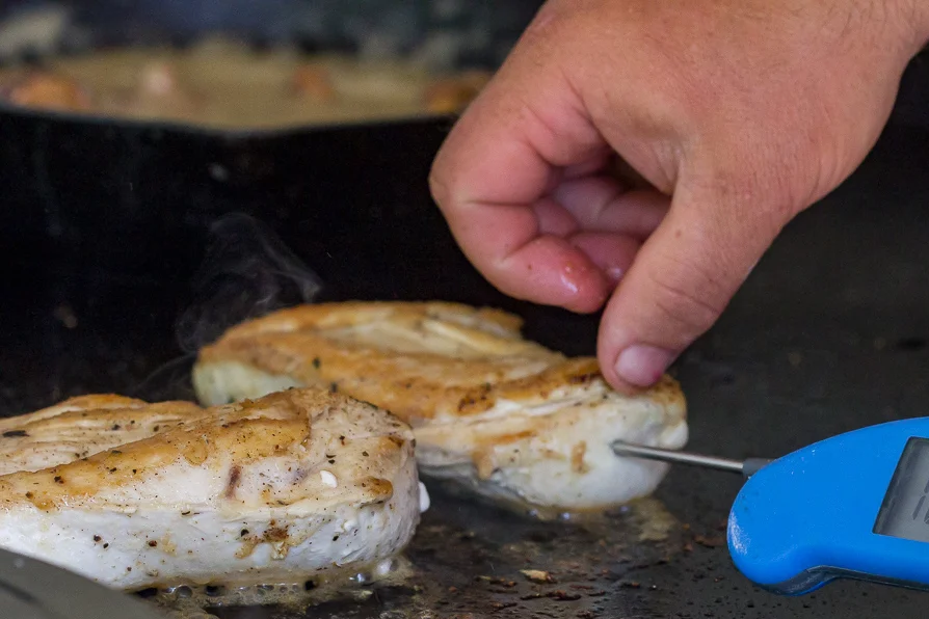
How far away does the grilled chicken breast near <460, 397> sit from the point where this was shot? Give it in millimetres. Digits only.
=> 577
